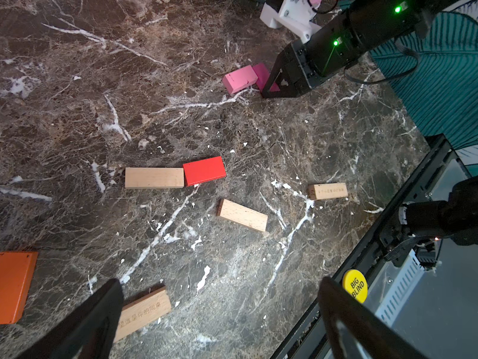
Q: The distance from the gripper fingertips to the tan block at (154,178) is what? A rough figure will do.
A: 20 cm.
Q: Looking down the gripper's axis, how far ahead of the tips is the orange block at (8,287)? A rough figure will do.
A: 7 cm.
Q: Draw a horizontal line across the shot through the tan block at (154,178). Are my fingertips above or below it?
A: Below.
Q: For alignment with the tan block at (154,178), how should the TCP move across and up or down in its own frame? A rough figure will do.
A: Left by 8 cm / down by 4 cm.
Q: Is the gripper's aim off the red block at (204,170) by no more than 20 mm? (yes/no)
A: No.
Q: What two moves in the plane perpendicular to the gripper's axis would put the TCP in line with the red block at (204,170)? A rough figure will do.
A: Left by 2 cm / down by 4 cm.
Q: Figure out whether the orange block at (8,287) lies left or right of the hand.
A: Left.
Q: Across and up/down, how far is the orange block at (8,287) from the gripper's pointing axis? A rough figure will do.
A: Left by 21 cm / down by 9 cm.
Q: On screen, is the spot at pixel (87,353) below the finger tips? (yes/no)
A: Yes.
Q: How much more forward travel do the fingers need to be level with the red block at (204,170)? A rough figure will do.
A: 20 cm.
